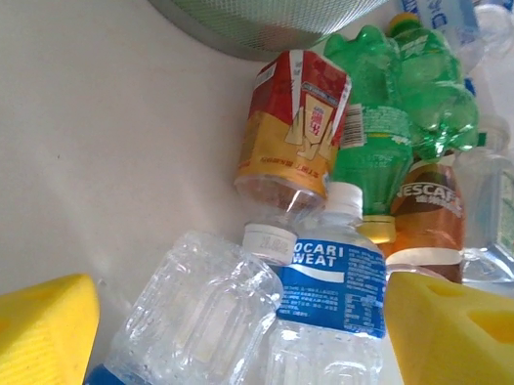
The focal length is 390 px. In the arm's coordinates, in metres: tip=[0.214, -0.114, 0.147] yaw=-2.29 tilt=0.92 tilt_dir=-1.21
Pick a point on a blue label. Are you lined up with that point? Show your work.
Blue label: pixel (334, 281)
Where the gripper would land, going straight down: (107, 286)
Error right in the image ≈ 0.106 m
Error up in the image ≈ 0.001 m
Image right, in the arm's axes = (cos(yaw), sin(yaw)) = (cos(-2.29), sin(-2.29)) = (-0.659, -0.752)
Image up, in the arm's axes = (-sin(yaw), cos(yaw)) = (0.752, -0.659)
Move = error right * image right + error up * image up = 0.106 * (-0.659, -0.752) + 0.001 * (0.752, -0.659) = (-0.069, -0.080) m
New position = tip + move = (0.214, -0.114) + (-0.069, -0.080) = (0.145, -0.194) m
Length of the move = sqrt((-0.069)^2 + (-0.080)^2) = 0.106 m
Lined up (within 0.02 m)? 0.106 >= 0.02, so no
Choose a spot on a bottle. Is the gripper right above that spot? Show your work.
Bottle: pixel (427, 82)
Where the gripper would land, going straight down: (107, 286)
Error right in the image ≈ 0.220 m
Error up in the image ≈ 0.150 m
Image right, in the arm's axes = (cos(yaw), sin(yaw)) = (cos(-2.29), sin(-2.29)) = (-0.659, -0.752)
Image up, in the arm's axes = (-sin(yaw), cos(yaw)) = (0.752, -0.659)
Move = error right * image right + error up * image up = 0.220 * (-0.659, -0.752) + 0.150 * (0.752, -0.659) = (-0.032, -0.264) m
New position = tip + move = (0.214, -0.114) + (-0.032, -0.264) = (0.182, -0.378) m
Length of the move = sqrt((-0.032)^2 + (-0.264)^2) = 0.266 m
Lined up (within 0.02 m)? 0.266 >= 0.02, so no
